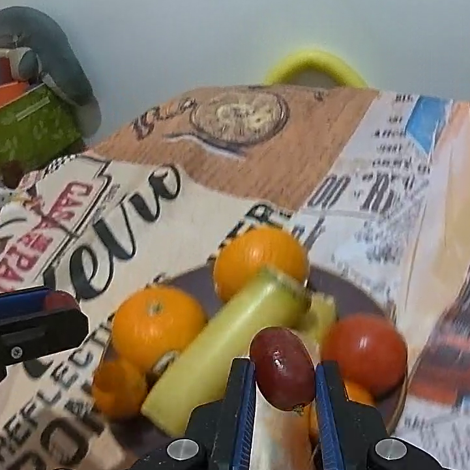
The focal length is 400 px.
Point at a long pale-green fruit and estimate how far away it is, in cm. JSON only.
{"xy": [272, 300], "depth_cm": 21.6}
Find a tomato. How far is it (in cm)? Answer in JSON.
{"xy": [369, 351], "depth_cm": 21.1}
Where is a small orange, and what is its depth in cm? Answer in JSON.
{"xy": [257, 248], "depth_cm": 25.6}
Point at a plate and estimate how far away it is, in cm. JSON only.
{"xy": [137, 436], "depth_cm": 20.6}
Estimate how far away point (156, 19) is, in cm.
114.5
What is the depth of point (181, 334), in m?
0.230
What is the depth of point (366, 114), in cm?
49.9
